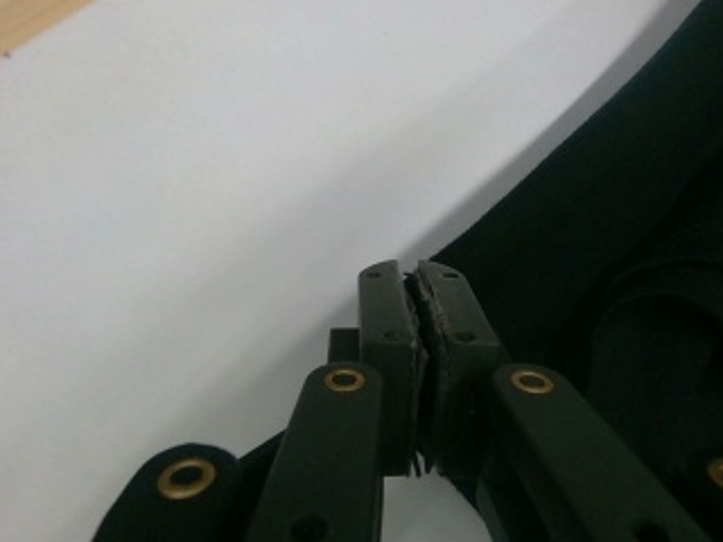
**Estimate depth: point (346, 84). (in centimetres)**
Its depth is about 23.5 centimetres.

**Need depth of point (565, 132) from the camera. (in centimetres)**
It's 21.8 centimetres away.

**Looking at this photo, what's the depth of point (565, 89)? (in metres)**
It's 0.227 metres away.

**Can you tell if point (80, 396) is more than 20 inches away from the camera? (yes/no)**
no

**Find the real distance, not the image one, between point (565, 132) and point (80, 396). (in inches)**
It's about 8.9 inches.

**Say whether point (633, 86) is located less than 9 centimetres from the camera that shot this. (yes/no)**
no

